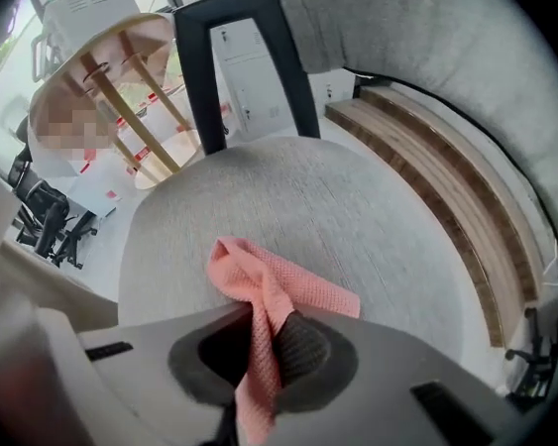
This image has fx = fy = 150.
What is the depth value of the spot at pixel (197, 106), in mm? About 146 millimetres
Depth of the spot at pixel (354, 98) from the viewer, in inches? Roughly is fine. About 35 inches
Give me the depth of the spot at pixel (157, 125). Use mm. About 708 millimetres
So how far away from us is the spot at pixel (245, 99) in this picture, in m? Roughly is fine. About 0.69 metres
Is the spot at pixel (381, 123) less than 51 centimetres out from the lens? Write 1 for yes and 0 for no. 0
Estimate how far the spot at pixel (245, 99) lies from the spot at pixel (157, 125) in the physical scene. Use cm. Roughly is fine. About 62 centimetres
